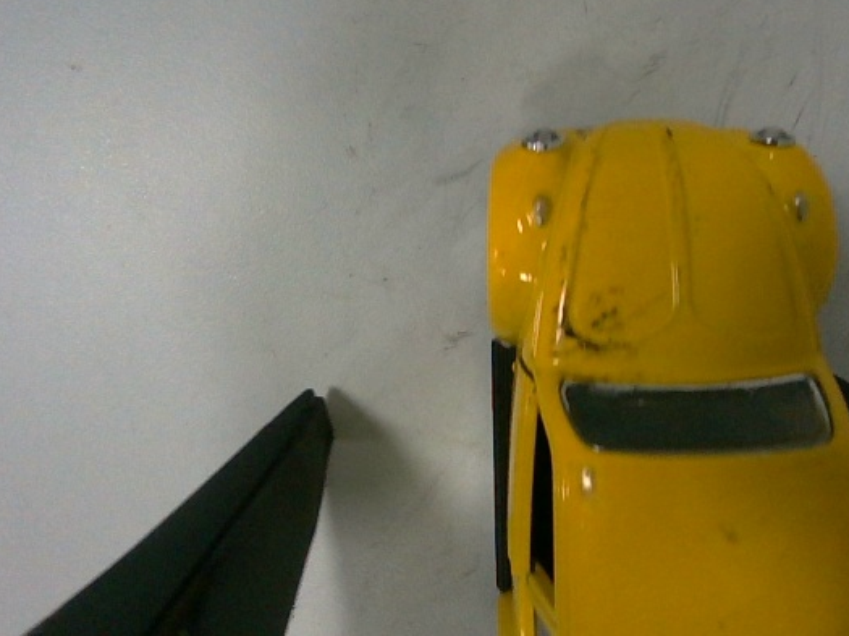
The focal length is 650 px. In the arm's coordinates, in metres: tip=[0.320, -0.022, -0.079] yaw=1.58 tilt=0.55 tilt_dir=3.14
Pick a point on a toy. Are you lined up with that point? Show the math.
Toy: at (662, 345)
Spot straight below the gripper: (536, 399)
Gap right in the picture ≈ 0.011 m
Gap up in the picture ≈ 0.012 m
Picture right, in the arm's axes = (cos(yaw), sin(yaw)) = (cos(1.58), sin(1.58)) = (-0.009, 1.000)
Picture up, in the arm's axes = (-sin(yaw), cos(yaw)) = (-1.000, -0.009)
Move = gap right × picture right + gap up × picture up = 0.011 × (-0.009, 1.000) + 0.012 × (-1.000, -0.009) = (-0.012, 0.011) m
Goal = tip + move = (0.320, -0.022) + (-0.012, 0.011) = (0.308, -0.011) m
Distance to move = √((-0.012)² + 0.011²) = 0.016 m
Lined up (within 0.02 m)? 0.016 < 0.02, so yes
